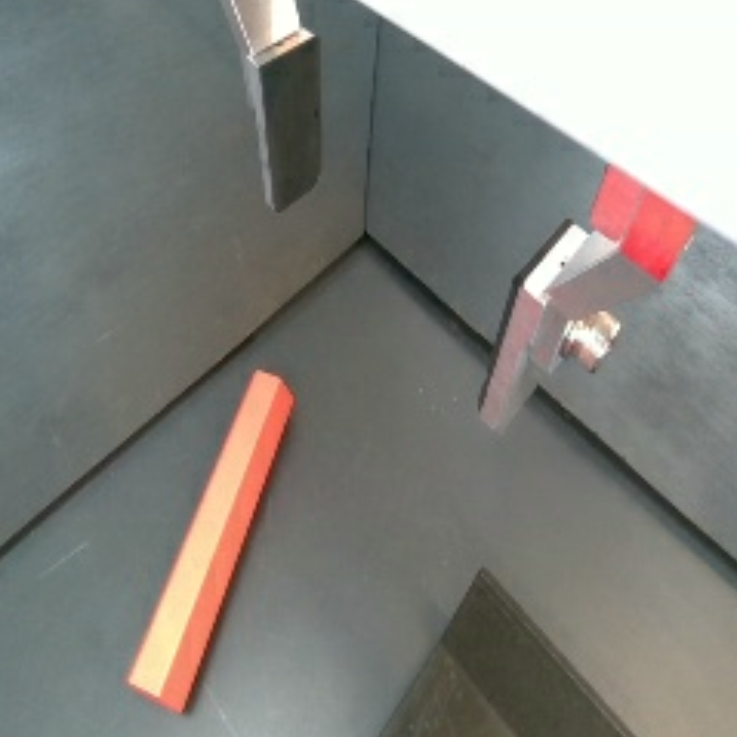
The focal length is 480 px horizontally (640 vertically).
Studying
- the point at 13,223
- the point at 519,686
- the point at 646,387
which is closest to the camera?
the point at 519,686

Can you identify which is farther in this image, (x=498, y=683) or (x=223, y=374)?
(x=223, y=374)

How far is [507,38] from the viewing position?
0.073m

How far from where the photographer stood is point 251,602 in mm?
273

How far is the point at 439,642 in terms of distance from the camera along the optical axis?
0.260 meters

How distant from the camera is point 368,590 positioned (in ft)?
0.915

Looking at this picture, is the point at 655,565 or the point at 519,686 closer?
the point at 519,686

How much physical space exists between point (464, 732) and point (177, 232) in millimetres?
285

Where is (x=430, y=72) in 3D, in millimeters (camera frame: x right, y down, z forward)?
(49, -176, 384)

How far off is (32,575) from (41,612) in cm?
2.0

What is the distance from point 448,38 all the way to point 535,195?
289mm

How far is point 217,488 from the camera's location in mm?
274

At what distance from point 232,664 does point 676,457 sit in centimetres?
27.8

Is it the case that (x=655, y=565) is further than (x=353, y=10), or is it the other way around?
(x=353, y=10)

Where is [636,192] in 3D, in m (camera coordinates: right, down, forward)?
(0.050, -0.025, 0.092)

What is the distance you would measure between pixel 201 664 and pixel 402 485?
0.140 meters

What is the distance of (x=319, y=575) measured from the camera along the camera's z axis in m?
0.282

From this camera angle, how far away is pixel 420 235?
38.6cm

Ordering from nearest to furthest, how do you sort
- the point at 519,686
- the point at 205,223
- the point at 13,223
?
the point at 519,686
the point at 13,223
the point at 205,223

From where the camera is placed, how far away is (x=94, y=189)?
0.297 m

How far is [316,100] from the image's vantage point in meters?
0.162

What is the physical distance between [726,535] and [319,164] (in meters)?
0.284

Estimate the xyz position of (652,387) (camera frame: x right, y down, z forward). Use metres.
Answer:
(0.178, 0.009, 0.306)
